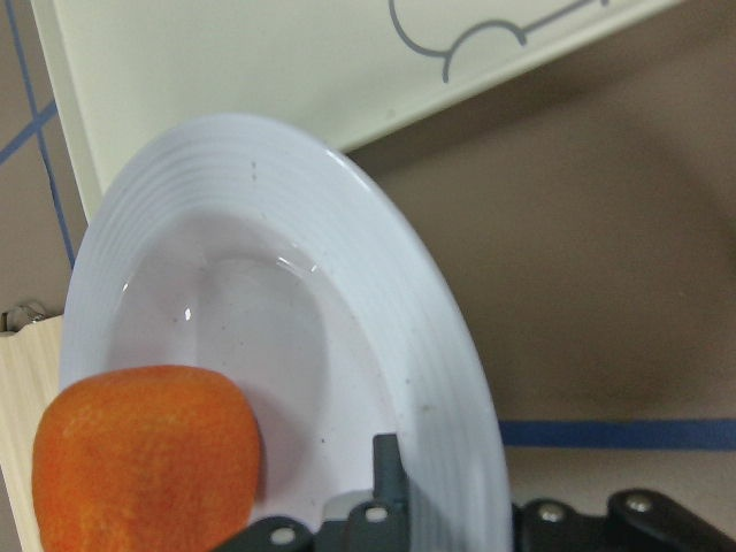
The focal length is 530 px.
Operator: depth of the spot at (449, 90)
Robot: Around 19.4 centimetres
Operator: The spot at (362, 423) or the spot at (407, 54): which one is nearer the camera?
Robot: The spot at (362, 423)
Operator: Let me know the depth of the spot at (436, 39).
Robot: Around 19.4 centimetres
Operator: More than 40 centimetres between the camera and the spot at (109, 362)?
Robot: No
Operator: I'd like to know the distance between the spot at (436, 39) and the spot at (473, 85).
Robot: Around 2.4 centimetres
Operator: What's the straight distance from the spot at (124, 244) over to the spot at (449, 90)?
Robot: Around 13.2 centimetres
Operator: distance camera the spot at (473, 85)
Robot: Around 18.7 centimetres
